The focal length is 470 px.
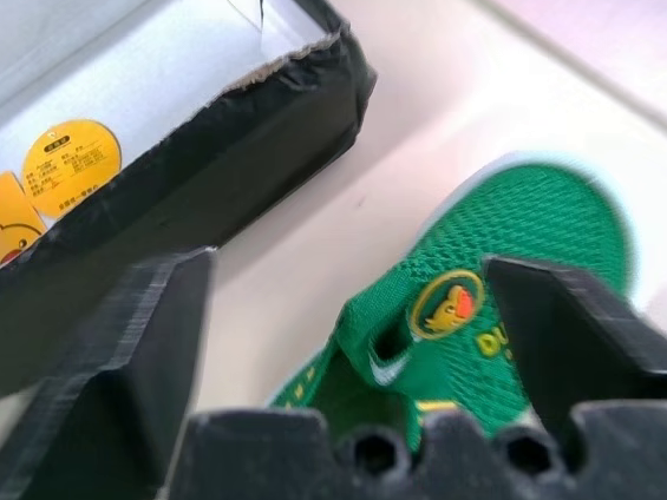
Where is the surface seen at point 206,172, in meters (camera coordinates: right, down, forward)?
(-0.039, -0.024, 0.140)

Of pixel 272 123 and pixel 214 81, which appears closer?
pixel 272 123

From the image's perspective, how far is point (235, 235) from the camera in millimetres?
192

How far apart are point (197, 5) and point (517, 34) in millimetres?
150

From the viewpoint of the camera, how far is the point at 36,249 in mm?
126

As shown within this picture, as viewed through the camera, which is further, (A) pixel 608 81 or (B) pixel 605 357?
(A) pixel 608 81

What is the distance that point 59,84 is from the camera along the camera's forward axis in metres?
0.223

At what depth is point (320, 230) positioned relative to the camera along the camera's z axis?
0.614 feet

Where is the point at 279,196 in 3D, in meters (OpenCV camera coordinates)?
(-0.022, -0.022, 0.192)

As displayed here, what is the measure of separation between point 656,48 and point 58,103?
264mm

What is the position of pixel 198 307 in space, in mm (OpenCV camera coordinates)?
(-27, 11, 92)

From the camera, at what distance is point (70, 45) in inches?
8.92

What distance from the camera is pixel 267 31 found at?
8.40 inches

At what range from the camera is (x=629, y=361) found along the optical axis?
64 millimetres

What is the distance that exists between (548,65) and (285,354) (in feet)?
0.510

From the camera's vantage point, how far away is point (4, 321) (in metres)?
0.134

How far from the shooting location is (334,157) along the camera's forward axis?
0.644 feet

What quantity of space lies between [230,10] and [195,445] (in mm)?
222

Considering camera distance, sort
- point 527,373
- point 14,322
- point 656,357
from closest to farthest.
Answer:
1. point 656,357
2. point 527,373
3. point 14,322

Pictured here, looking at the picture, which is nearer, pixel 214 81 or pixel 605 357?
pixel 605 357

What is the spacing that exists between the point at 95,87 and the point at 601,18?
0.749 feet

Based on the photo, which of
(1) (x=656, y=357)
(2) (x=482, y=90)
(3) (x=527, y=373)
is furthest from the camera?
(2) (x=482, y=90)
